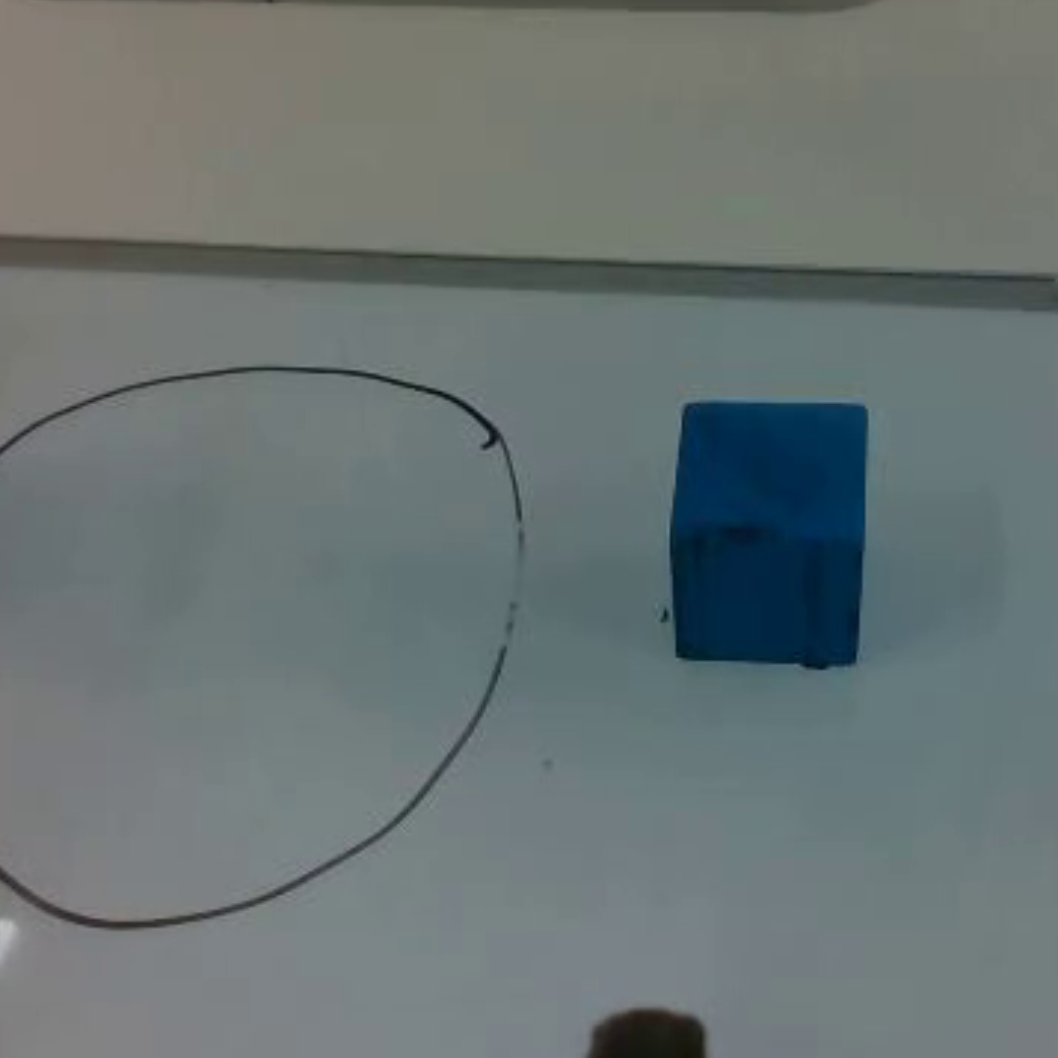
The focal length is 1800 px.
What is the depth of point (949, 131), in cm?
63.0
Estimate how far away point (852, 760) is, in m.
0.452
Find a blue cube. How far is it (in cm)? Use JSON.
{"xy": [766, 537], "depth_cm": 43.6}
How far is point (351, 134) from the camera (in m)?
0.654
